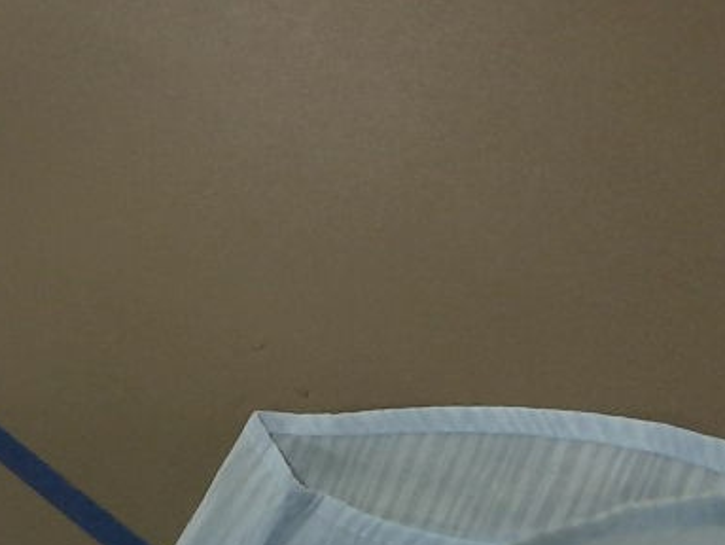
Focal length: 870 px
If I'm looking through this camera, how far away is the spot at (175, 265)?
About 0.287 m from the camera.
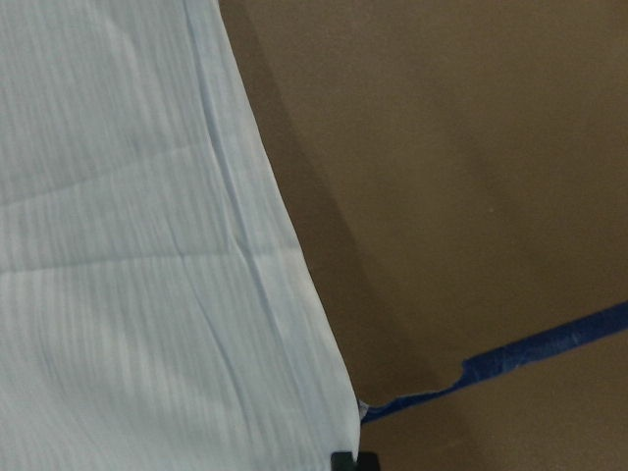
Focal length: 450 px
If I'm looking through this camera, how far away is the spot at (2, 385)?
About 0.182 m from the camera.
